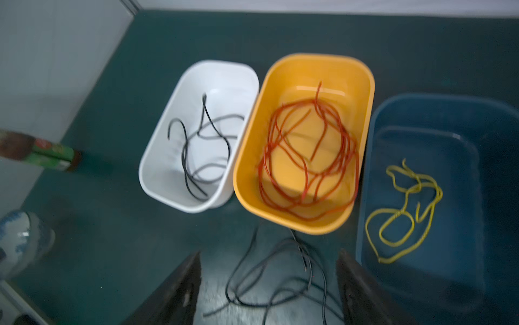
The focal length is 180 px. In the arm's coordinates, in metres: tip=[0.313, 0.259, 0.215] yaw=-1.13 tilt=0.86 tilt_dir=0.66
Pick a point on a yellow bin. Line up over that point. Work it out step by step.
Yellow bin: pixel (294, 77)
Where the gripper would land: (299, 240)
Offset right in the image ≈ 0.012 m, ignoring height (the point only appears left of the landing spot because of the viewpoint)
Offset up in the image ≈ 0.258 m
Image right, in the arm's axes = (cos(yaw), sin(yaw)) = (cos(-1.13), sin(-1.13)) = (0.427, -0.904)
Image up, in the arm's axes = (-sin(yaw), cos(yaw)) = (0.904, 0.427)
Move = offset right · image right + offset up · image up = 0.012 · (0.427, -0.904) + 0.258 · (0.904, 0.427) = (0.238, 0.099) m
New position = tip + move = (0.313, 0.259) + (0.238, 0.099) = (0.551, 0.358) m
Length of the move = √(0.238² + 0.099²) = 0.258 m
Lined up before moving (within 0.02 m)? 0.258 ≥ 0.02, so no
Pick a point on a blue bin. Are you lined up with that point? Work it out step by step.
Blue bin: pixel (453, 282)
Where the gripper would land: (299, 240)
Offset right in the image ≈ 0.181 m
Offset up in the image ≈ -0.045 m
Image right, in the arm's axes = (cos(yaw), sin(yaw)) = (cos(-1.13), sin(-1.13)) = (0.427, -0.904)
Image up, in the arm's axes = (-sin(yaw), cos(yaw)) = (0.904, 0.427)
Move = offset right · image right + offset up · image up = 0.181 · (0.427, -0.904) + (-0.045) · (0.904, 0.427) = (0.037, -0.183) m
New position = tip + move = (0.313, 0.259) + (0.037, -0.183) = (0.350, 0.076) m
Length of the move = √(0.037² + (-0.183)²) = 0.187 m
Lined up (within 0.02 m)? 0.187 ≥ 0.02, so no
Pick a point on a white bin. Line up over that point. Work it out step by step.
White bin: pixel (228, 80)
Where the gripper would land: (299, 240)
Offset right in the image ≈ -0.119 m
Offset up in the image ≈ 0.277 m
Image right, in the arm's axes = (cos(yaw), sin(yaw)) = (cos(-1.13), sin(-1.13)) = (0.427, -0.904)
Image up, in the arm's axes = (-sin(yaw), cos(yaw)) = (0.904, 0.427)
Move = offset right · image right + offset up · image up = -0.119 · (0.427, -0.904) + 0.277 · (0.904, 0.427) = (0.200, 0.226) m
New position = tip + move = (0.313, 0.259) + (0.200, 0.226) = (0.513, 0.485) m
Length of the move = √(0.200² + 0.226²) = 0.302 m
Lined up before moving (within 0.02 m)? 0.302 ≥ 0.02, so no
